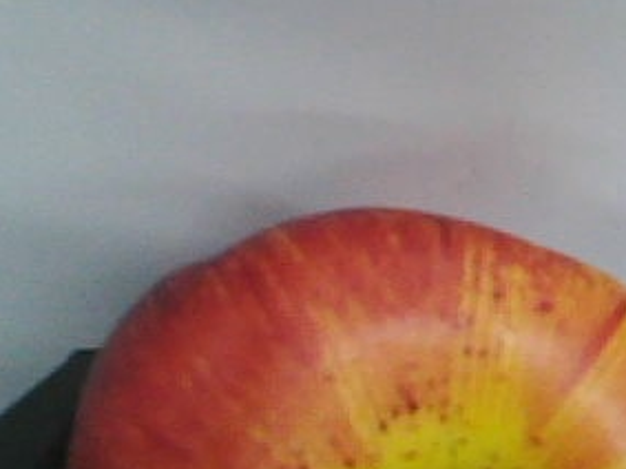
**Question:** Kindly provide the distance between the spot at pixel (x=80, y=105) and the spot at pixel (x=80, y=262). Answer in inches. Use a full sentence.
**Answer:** From the spot at pixel (x=80, y=105) to the spot at pixel (x=80, y=262) it is 1.0 inches.

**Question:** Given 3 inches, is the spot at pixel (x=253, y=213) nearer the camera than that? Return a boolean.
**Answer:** False

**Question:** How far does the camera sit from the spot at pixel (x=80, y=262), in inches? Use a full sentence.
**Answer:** The spot at pixel (x=80, y=262) appears at a camera distance of 5.6 inches.

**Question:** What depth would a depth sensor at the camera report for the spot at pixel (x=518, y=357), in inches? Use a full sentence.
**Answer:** The image puts the spot at pixel (x=518, y=357) at a depth of 3.8 inches.

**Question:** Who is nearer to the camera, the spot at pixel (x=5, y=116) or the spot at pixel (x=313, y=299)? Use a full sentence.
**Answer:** In this photo, of the spot at pixel (x=5, y=116) and the spot at pixel (x=313, y=299), the one closer to the camera is the spot at pixel (x=313, y=299).

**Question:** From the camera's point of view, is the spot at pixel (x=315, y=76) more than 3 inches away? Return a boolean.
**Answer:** True

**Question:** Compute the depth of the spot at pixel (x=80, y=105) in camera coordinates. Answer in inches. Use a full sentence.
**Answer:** The range from the camera to the spot at pixel (x=80, y=105) is 5.0 inches.

